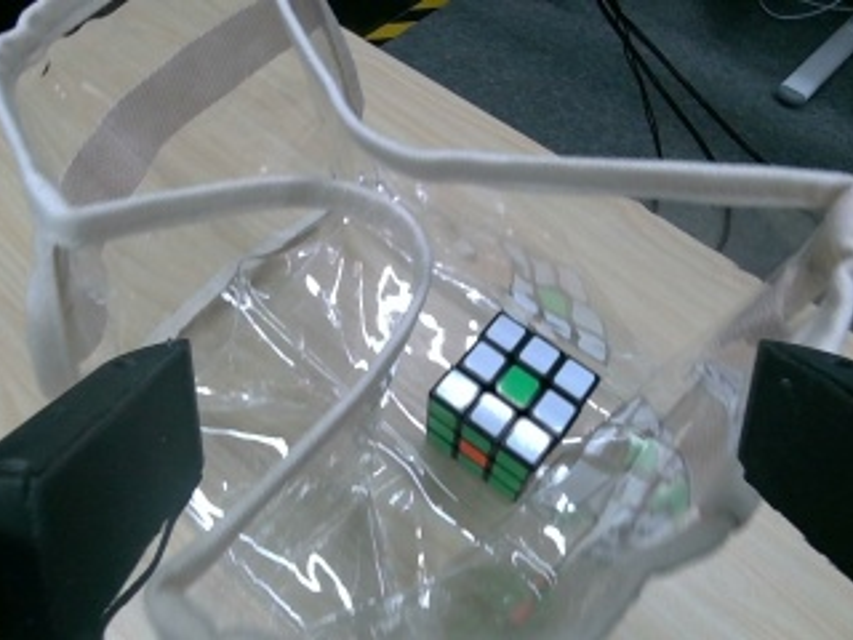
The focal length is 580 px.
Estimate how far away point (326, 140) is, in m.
0.403
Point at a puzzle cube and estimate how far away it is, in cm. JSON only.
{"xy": [515, 390], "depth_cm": 25.6}
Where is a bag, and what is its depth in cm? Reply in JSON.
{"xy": [345, 254], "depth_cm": 35.6}
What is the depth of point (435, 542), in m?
0.277
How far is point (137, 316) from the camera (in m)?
0.330
